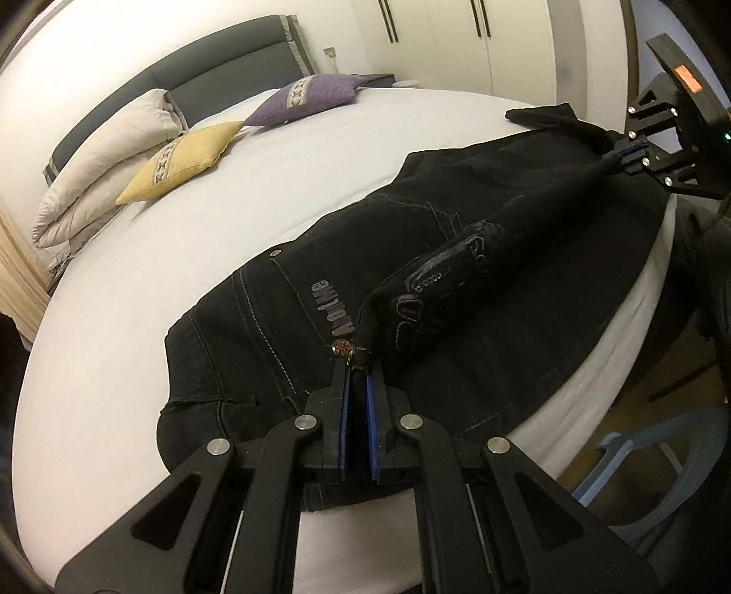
**dist the spot at column 448, row 405 to the dark headboard at pixel column 228, row 77?**
approx. 222.9 centimeters

**what's the real distance the spot at column 215, row 149 to the purple cushion at pixel column 306, row 98**
approx. 36.7 centimeters

**Estimate the true distance between the round white bed at pixel column 182, row 238 and the yellow cushion at pixel column 182, row 160.**
approx. 47.3 centimeters

**How far back from the lens is the dark headboard at pixel column 228, row 77?**
approx. 133.6 centimeters

**Would you say the round white bed at pixel column 182, row 238 is behind the yellow cushion at pixel column 182, row 160, depth-wise, from the camera's view? Write 1 for yes and 0 for no.**
0

**Estimate how far the spot at column 267, row 86 lies from the spot at column 352, row 135 in the physical scene.**
approx. 165.0 centimeters

